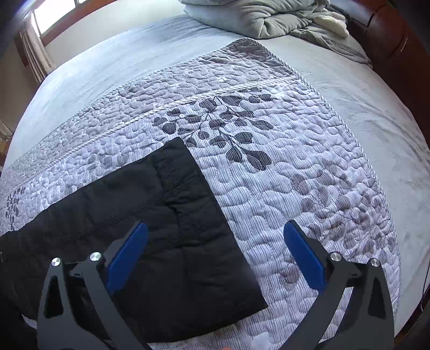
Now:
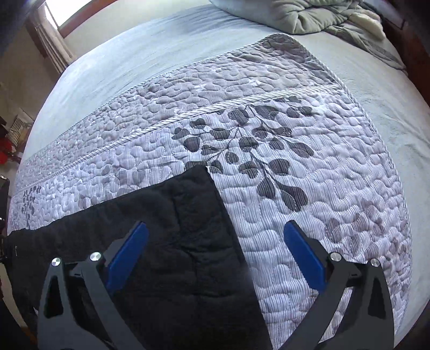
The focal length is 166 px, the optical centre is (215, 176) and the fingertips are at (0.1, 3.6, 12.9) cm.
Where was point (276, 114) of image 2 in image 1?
[240, 101]
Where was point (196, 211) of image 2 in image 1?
[176, 170]
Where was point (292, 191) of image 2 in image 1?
[256, 154]
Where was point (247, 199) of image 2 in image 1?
[218, 164]
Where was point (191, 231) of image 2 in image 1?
[172, 187]
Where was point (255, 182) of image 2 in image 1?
[224, 150]
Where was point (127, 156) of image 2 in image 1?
[112, 144]
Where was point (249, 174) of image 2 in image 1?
[218, 145]
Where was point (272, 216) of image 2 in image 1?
[242, 175]
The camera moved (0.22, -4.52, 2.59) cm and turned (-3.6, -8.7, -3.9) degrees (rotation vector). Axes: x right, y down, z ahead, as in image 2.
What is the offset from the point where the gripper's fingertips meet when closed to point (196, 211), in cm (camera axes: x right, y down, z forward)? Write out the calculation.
Same point in image 1: (176, 170)
Lens distortion: small
With the camera's turn undone = (176, 170) rotated by (3.6, 8.7, 3.9) degrees = (203, 158)
Parallax in y = 158 - 211 = -53 px
Pixels from centre = 158 - 176 = -18 px
Depth = (focal length · move down - pixels from centre · move ahead) / parallax = (166 · (-4.52) - (-18) · 2.59) / (-53) = (-750.32 - (-46.62)) / (-53) = -703.7 / (-53) = 13.3 cm
Right of the camera = (x - centre x) · depth / focal length = (196 - 215) · 13.3 / 166 = -1.5 cm
Down from the camera = (y - centre y) · depth / focal length = (211 - 176) · 13.3 / 166 = 2.8 cm
Offset = (right, down, depth) - fingertips = (-1.5, 2.8, 13.3) - (0.1, 3.6, 12.9) = (-1.6, -0.8, 0.4) cm
Would the fingertips close on that exact spot? maybe
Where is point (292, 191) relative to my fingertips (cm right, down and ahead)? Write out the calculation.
Same point in image 1: (256, 154)
Lens distortion: small
With the camera's turn undone = (256, 154) rotated by (3.6, 8.7, 3.9) degrees = (286, 146)
Parallax in y = 146 - 191 = -45 px
Pixels from centre = 146 - 176 = -30 px
Depth = (focal length · move down - pixels from centre · move ahead) / parallax = (166 · (-4.52) - (-30) · 2.59) / (-45) = (-750.32 - (-77.7)) / (-45) = -672.62 / (-45) = 14.9 cm
Right of the camera ≈ 7.5 cm
Down from the camera ≈ 1.4 cm
Offset = (right, down, depth) - fingertips = (7.5, 1.4, 14.9) - (0.1, 3.6, 12.9) = (7.4, -2.2, 2.0) cm
Would the fingertips close on that exact spot? no
